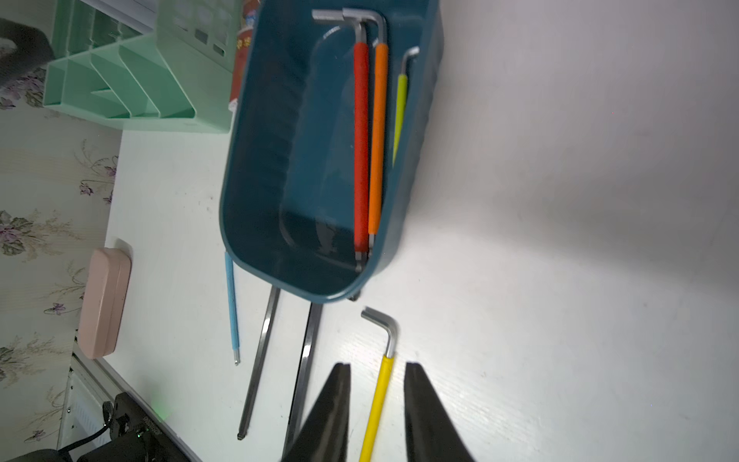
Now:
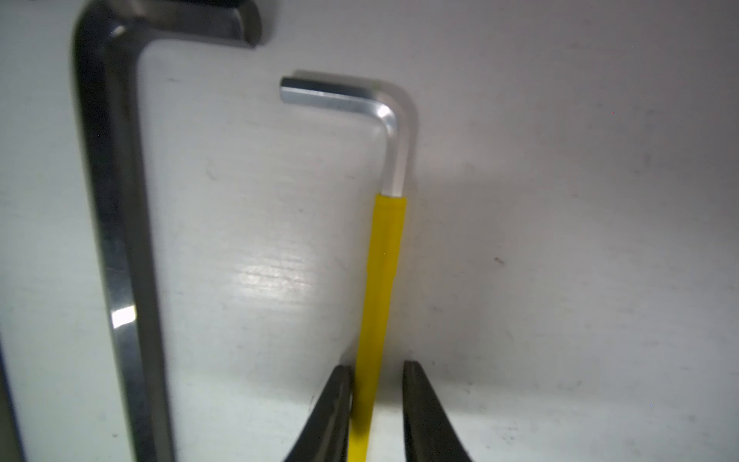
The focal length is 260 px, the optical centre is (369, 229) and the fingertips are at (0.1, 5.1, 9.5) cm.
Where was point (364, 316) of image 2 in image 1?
[376, 389]
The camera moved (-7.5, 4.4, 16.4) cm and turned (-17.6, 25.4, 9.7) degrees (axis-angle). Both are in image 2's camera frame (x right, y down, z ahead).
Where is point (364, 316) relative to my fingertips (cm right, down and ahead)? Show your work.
Same point in image 1: (376, 389)
Lens distortion: small, but non-square pixels can throw off triangulation
Depth by eye: about 7.5 cm
Right of the camera: about -0.1 cm
Down from the camera: about 2.3 cm
Offset = (right, down, depth) - fingertips = (-0.1, 2.3, 7.5) - (0.1, 5.1, 9.5) = (-0.2, -2.8, -2.0) cm
Between the fingers? no
